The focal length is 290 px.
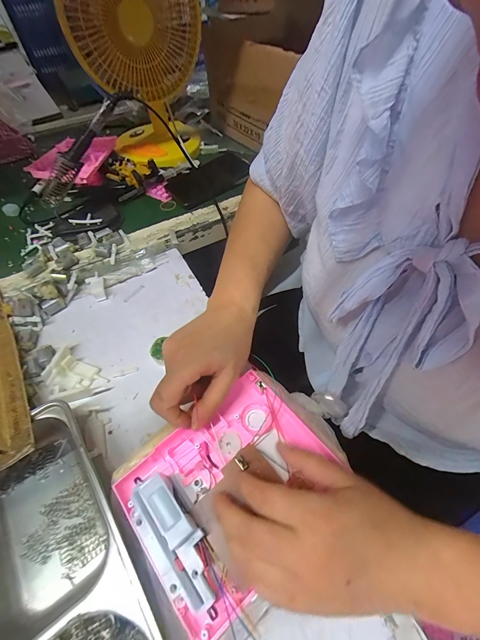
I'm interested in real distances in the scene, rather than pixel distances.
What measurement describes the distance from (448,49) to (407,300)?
0.482ft

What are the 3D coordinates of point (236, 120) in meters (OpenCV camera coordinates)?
(-0.008, -0.433, 0.625)

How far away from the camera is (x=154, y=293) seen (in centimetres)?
42.8

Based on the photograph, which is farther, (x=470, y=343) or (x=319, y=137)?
(x=319, y=137)

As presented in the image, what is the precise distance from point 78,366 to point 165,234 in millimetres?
246

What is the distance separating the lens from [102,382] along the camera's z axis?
347 millimetres

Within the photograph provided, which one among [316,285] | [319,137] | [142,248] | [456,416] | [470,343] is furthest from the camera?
[142,248]

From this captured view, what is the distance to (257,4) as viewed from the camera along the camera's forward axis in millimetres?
1246

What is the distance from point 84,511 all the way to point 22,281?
332 millimetres

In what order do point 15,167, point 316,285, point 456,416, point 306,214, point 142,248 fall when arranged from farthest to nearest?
1. point 15,167
2. point 142,248
3. point 306,214
4. point 316,285
5. point 456,416

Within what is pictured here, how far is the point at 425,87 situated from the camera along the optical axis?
163mm

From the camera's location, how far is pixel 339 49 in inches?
7.71

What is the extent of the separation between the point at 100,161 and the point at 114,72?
153mm

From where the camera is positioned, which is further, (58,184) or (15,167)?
(15,167)

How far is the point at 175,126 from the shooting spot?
67.5 centimetres

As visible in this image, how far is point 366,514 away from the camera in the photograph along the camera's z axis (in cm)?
19.1

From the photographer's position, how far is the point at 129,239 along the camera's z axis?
1.534ft

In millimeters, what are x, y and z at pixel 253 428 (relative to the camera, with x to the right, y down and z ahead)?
(13, 106, 282)

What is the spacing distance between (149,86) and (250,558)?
69.2 cm

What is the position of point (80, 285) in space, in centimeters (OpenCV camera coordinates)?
(-24.1, -5.2, 43.5)

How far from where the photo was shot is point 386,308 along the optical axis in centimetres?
23.3

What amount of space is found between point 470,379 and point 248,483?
0.579 feet

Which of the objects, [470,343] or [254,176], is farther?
[254,176]
